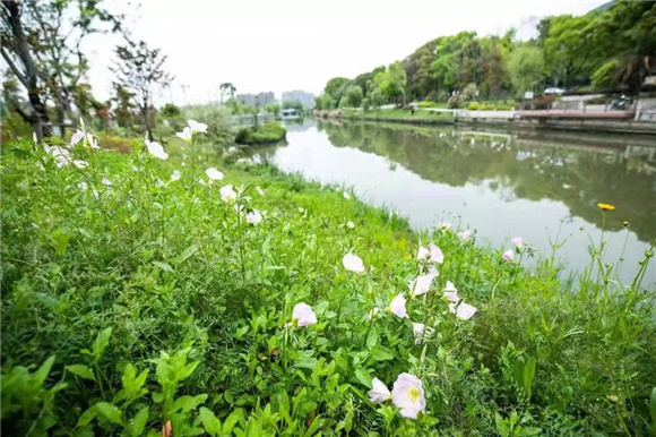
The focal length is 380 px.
How long does the white flower at [408, 395] measure from end to end? A rough figure will do.
Roughly 5 centimetres at its longest.
what depth is the white flower at [408, 395] at
A rough figure will do.
The camera is 41 centimetres from the white flower at [408, 395].
